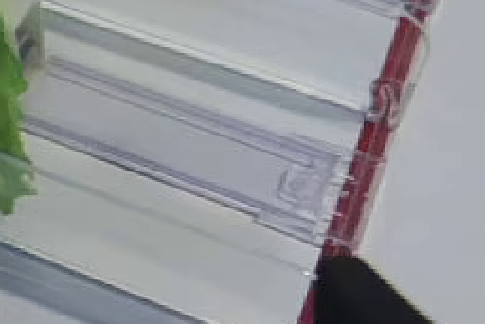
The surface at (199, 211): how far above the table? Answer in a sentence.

Its height is 0.000 metres.

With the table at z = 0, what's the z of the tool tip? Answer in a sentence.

The tips are 0.171 metres up.

